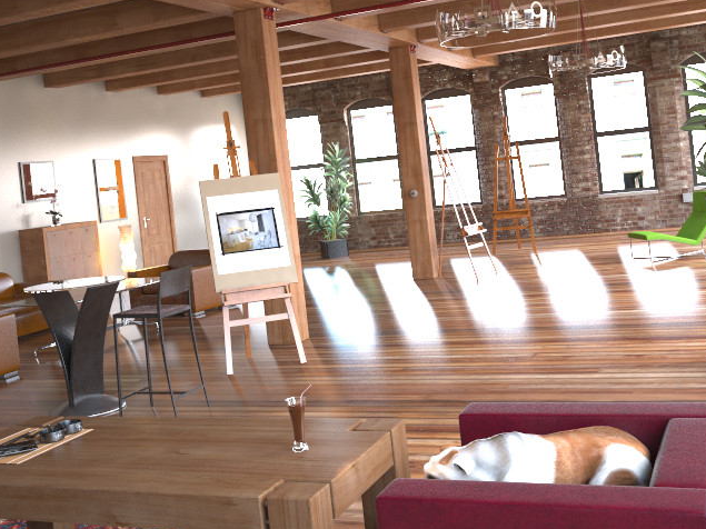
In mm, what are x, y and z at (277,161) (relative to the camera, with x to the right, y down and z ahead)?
(-685, -932, 8878)

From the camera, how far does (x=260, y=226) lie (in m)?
8.19

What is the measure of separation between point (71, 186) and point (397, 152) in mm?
6724

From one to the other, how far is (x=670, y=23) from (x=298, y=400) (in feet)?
41.1

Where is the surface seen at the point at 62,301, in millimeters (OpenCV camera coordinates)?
(-2124, 276, 7130)

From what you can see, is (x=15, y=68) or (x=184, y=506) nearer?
(x=184, y=506)

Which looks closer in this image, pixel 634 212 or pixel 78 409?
pixel 78 409

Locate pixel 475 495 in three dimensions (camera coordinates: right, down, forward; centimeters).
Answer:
(33, 62, 276)

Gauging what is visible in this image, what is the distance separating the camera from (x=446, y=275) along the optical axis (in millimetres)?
13395

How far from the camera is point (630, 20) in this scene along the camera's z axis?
13.2m

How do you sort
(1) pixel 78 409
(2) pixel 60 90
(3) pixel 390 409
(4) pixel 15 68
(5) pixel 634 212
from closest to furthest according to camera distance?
(3) pixel 390 409
(1) pixel 78 409
(4) pixel 15 68
(2) pixel 60 90
(5) pixel 634 212

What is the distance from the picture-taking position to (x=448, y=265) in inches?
577

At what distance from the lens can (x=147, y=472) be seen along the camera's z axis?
11.2 feet

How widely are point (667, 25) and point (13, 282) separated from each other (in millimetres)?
9826

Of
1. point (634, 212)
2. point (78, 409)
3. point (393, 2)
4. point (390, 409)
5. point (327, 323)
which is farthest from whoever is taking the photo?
point (634, 212)

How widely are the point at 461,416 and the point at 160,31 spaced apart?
8236 millimetres

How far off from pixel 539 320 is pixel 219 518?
6320mm

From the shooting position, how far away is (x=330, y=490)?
3149mm

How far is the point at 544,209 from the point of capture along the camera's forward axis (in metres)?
17.3

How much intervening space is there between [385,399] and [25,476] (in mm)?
3377

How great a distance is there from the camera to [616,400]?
6.03 metres

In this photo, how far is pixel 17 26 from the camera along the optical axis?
31.9 ft

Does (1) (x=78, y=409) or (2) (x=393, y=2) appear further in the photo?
(2) (x=393, y=2)
